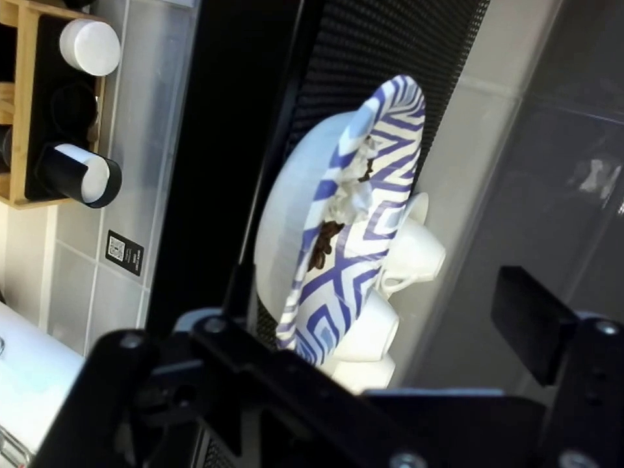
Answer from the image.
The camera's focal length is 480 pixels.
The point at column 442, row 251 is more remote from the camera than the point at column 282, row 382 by 36.0 cm.
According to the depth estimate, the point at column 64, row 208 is 75.4 cm from the camera.
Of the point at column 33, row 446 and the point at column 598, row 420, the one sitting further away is the point at column 33, row 446.
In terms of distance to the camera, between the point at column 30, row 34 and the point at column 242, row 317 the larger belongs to the point at column 30, row 34.
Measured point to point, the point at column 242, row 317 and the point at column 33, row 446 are 64.9 cm apart.
